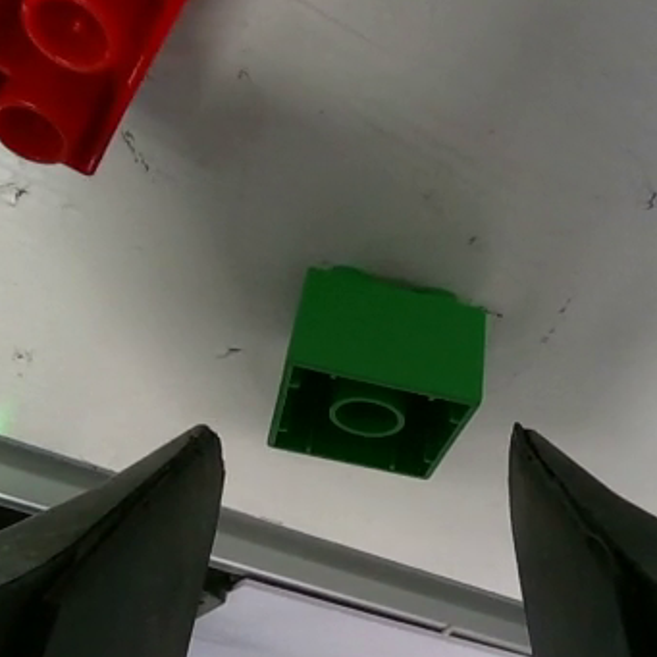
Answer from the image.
<question>If tape were laid horizontally from the left edge of the picture, which would it reach only using more tape, the dark green lego at x=384, y=372 or the red eight-stud plastic brick at x=20, y=2?
(A) the dark green lego
(B) the red eight-stud plastic brick</question>
<answer>(A) the dark green lego</answer>
<question>With scissors working down from the picture's top, which of the red eight-stud plastic brick at x=20, y=2 or the dark green lego at x=384, y=372 do they reach first?
(A) the red eight-stud plastic brick
(B) the dark green lego</question>
<answer>(A) the red eight-stud plastic brick</answer>
<question>In the camera image, which one lacks the other on its left side: the dark green lego at x=384, y=372 or the red eight-stud plastic brick at x=20, y=2?
(A) the dark green lego
(B) the red eight-stud plastic brick</question>
<answer>(B) the red eight-stud plastic brick</answer>
<question>Which of the dark green lego at x=384, y=372 or the red eight-stud plastic brick at x=20, y=2 could a straight wire from the camera reach using the shorter length?
(A) the red eight-stud plastic brick
(B) the dark green lego</question>
<answer>(A) the red eight-stud plastic brick</answer>
